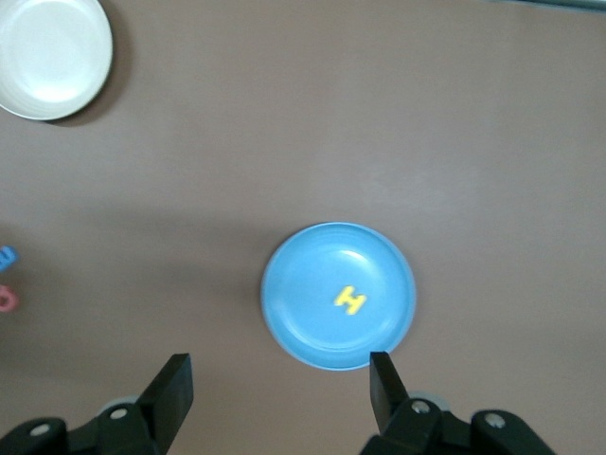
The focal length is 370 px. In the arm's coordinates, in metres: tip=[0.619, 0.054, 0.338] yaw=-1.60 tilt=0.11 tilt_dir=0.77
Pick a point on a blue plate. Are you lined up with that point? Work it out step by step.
Blue plate: pixel (339, 294)
Where the gripper would land: (315, 264)
Gap right in the picture ≈ 0.032 m
Gap up in the picture ≈ -0.041 m
Picture right, in the arm's axes = (cos(yaw), sin(yaw)) = (cos(-1.60), sin(-1.60)) = (-0.029, -1.000)
Picture up, in the arm's axes = (-sin(yaw), cos(yaw)) = (1.000, -0.029)
Move = gap right × picture right + gap up × picture up = 0.032 × (-0.029, -1.000) + (-0.041) × (1.000, -0.029) = (-0.042, -0.031) m
Target = tip + move = (0.619, 0.054) + (-0.042, -0.031) = (0.577, 0.023) m
Length of the move = √((-0.042)² + (-0.031)²) = 0.052 m
Lined up (within 0.02 m)? 0.052 ≥ 0.02, so no
